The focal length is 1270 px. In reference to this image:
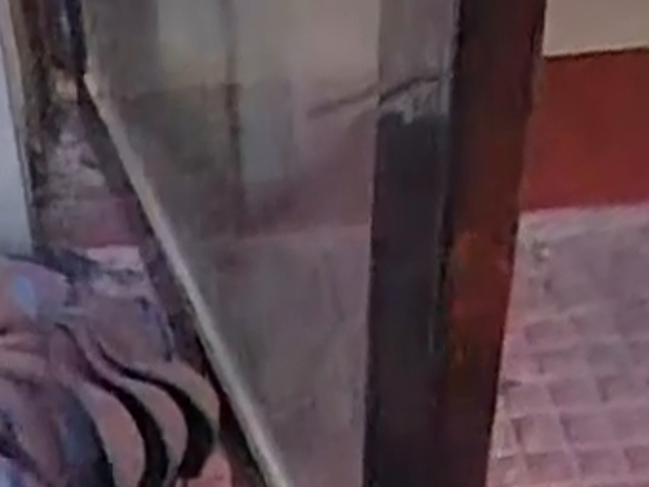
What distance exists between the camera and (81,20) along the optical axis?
5.186 feet

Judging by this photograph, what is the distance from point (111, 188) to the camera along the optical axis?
1.468 meters

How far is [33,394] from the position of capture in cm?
93.6

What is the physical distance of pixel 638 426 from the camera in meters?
1.231

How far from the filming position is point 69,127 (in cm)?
158.7

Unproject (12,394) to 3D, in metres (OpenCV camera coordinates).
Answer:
(-0.237, 0.114, 0.935)

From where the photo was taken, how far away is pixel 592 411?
1.225 metres

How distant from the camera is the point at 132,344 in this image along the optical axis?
3.617 feet

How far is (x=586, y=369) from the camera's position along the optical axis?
4.164 ft

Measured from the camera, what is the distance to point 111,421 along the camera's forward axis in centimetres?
93.9
